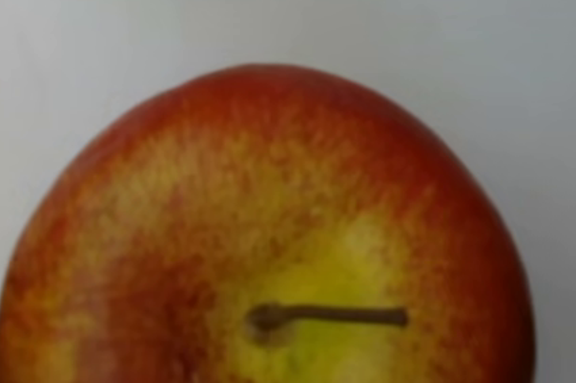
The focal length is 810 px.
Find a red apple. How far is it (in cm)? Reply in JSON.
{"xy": [263, 244], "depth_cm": 10.4}
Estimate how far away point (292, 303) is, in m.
0.10
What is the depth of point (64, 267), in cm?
10.1
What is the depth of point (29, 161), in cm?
17.0
